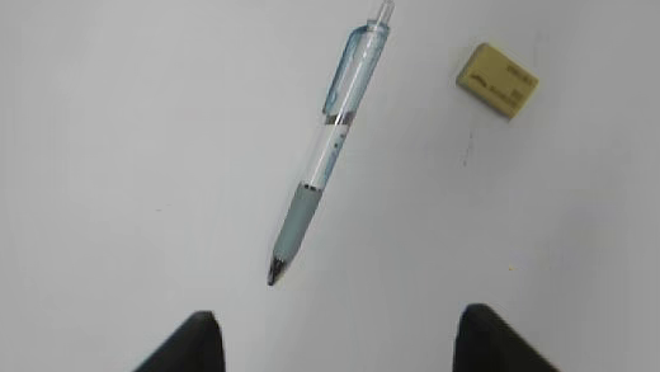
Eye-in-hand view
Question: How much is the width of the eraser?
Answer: around 2.2 centimetres

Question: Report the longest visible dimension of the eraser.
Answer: around 3.4 centimetres

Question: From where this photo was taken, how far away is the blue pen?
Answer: around 28.5 centimetres

